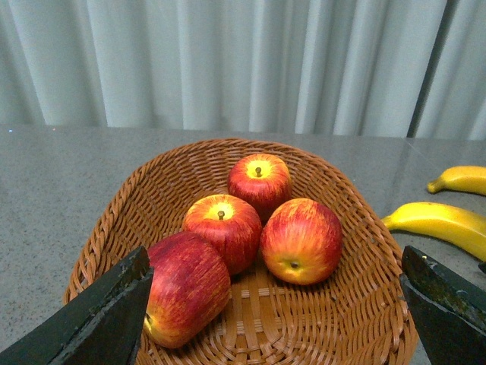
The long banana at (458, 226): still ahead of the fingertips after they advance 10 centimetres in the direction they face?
yes
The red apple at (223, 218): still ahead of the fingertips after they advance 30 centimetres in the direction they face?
no
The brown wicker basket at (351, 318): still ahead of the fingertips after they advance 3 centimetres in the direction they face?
yes
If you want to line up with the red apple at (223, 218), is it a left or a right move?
left
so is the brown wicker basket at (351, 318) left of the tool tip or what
no
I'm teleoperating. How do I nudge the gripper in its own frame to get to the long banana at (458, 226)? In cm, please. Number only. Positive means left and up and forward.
-22.5, -13.0, 18.3
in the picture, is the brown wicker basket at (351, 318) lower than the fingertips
yes
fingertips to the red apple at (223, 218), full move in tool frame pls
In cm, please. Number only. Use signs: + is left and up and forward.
2.5, -7.9, 12.8
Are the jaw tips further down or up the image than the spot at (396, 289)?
up
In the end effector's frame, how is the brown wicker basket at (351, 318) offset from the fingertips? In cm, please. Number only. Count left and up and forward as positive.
-7.2, -12.8, 6.8
